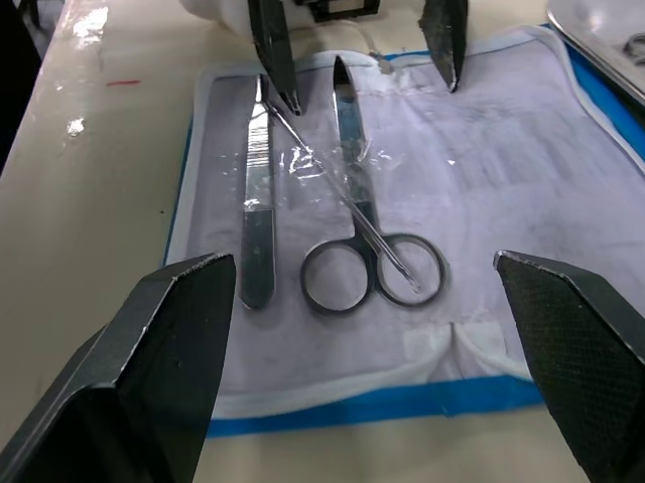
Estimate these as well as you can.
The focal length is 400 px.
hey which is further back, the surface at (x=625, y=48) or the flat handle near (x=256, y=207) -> the surface at (x=625, y=48)
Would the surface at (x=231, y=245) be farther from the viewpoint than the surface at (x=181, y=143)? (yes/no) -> no
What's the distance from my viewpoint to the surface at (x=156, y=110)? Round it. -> around 7 inches
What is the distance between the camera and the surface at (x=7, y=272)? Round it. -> around 5 inches
